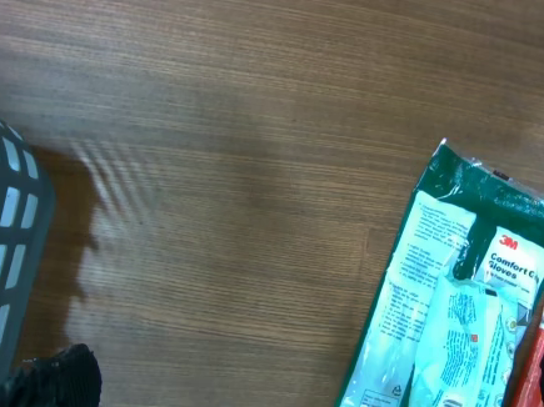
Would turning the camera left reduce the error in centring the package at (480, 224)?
no
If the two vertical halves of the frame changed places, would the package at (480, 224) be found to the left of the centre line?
yes
